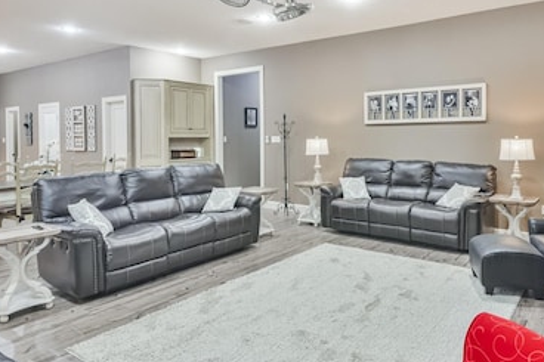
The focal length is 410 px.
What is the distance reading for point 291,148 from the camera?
702 centimetres

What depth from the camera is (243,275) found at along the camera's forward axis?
3902mm

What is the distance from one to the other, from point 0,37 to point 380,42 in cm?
584

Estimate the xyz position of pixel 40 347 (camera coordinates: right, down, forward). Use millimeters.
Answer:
(-1396, 1005, 2794)

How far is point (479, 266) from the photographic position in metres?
3.22

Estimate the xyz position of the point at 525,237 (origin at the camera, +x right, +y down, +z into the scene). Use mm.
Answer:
(3034, 661, 4654)

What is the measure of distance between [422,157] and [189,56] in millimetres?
4869

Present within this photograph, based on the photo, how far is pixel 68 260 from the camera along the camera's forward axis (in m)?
3.43

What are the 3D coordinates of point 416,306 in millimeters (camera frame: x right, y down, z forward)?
(1094, 928, 3060)

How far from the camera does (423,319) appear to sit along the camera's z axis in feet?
9.33

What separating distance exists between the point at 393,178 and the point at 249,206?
2058mm

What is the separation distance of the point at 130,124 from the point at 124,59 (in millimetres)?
1139

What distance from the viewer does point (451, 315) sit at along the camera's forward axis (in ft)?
9.48

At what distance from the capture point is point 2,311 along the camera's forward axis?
3.21 meters

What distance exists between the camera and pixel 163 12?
5.13 metres

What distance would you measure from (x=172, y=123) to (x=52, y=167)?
209 cm

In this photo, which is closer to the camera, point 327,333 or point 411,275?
point 327,333

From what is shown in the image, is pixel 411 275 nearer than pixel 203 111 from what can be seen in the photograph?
Yes

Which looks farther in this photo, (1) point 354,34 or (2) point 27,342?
(1) point 354,34

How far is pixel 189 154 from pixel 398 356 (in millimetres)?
6095

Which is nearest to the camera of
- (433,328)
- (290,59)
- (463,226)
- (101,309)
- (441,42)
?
(433,328)

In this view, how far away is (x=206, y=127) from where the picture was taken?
7889 mm

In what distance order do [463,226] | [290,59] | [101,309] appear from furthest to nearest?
[290,59]
[463,226]
[101,309]
